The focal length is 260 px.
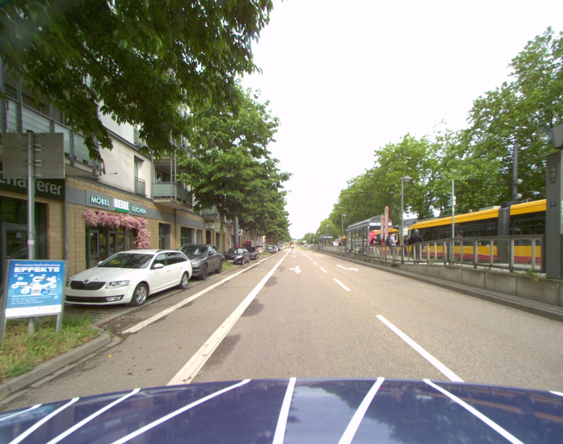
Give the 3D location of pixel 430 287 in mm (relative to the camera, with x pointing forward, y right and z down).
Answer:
(8672, 5237, 2291)

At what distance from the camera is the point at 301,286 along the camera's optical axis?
10.2 metres

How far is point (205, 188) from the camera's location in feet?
58.8

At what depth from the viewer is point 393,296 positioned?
755 centimetres

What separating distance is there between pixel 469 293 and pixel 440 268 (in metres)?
2.30

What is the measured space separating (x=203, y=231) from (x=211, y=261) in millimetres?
13790

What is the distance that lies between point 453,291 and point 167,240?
18086mm

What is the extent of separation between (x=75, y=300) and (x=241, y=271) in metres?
11.5

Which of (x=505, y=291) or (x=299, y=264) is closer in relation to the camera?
(x=505, y=291)

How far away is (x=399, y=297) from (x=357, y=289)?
1.86m

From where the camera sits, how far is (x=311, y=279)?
1217 cm

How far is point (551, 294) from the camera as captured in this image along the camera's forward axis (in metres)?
4.91

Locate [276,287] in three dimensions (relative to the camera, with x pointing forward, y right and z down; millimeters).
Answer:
(10179, -187, 2624)

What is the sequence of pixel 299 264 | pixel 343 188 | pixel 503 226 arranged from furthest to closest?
1. pixel 343 188
2. pixel 299 264
3. pixel 503 226

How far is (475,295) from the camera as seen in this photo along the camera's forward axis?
6603 mm

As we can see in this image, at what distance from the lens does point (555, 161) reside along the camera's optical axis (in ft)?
17.0

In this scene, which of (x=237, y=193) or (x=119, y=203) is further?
(x=237, y=193)

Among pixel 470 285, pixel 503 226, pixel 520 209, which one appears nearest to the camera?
pixel 470 285

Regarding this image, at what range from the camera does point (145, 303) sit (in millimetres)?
7110

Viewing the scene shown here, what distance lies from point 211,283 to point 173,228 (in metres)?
9.54

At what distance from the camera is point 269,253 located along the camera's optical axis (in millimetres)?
46220

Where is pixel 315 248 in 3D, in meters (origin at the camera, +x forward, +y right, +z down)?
(65.81, 8.93, 6.88)

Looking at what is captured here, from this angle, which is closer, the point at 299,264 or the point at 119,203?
the point at 119,203
